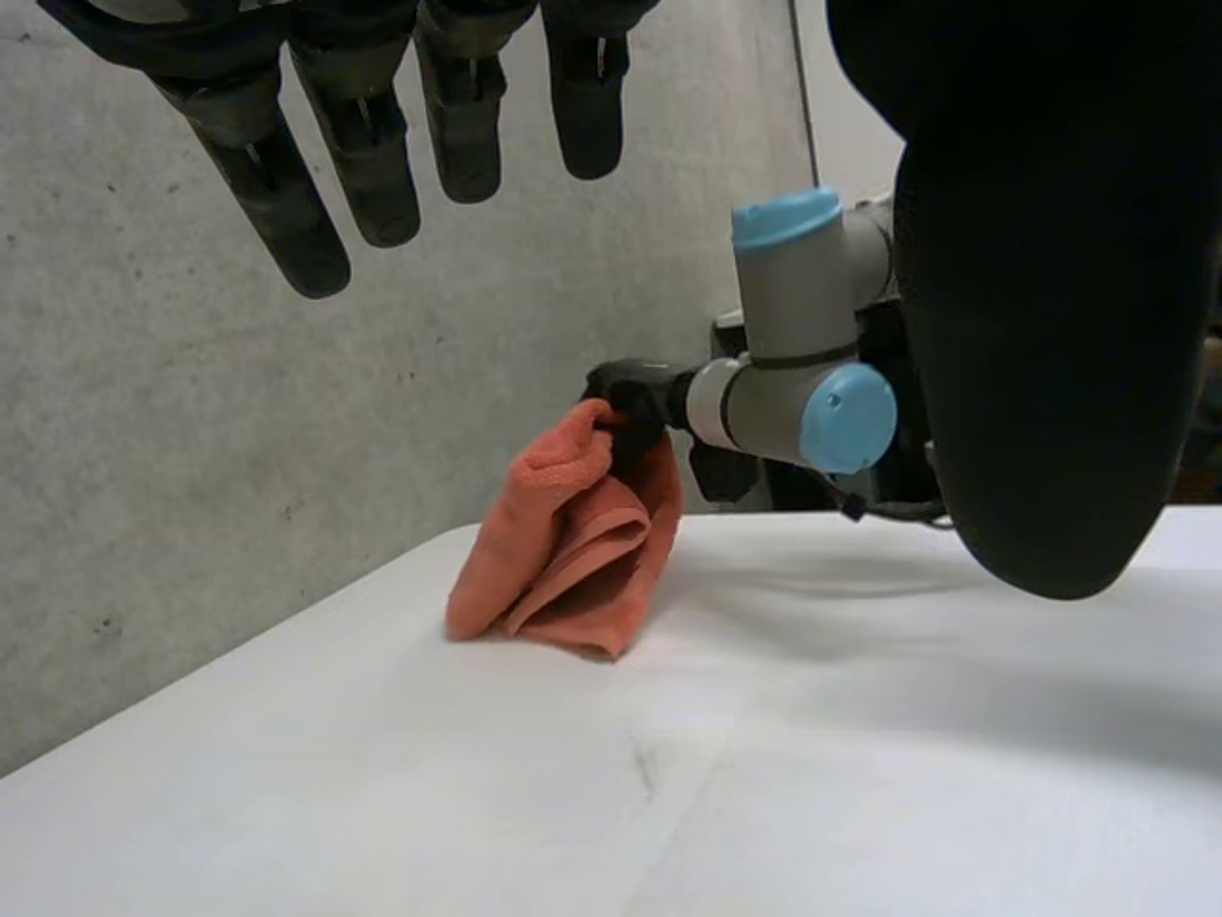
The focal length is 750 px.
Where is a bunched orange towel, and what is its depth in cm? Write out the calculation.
Pixel: (564, 543)
Edge pixels: (494, 504), (658, 583)
Apparent size = √((658 − 494)² + (583 − 504)²) = 182 px
Real size ≈ 14.4 cm
Distance = focal length × real size ÷ apparent size = 750 × 14.4 ÷ 182 = 59.3 cm
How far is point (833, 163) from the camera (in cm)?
267.5
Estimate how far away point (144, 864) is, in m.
0.428
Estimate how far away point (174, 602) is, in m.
0.699
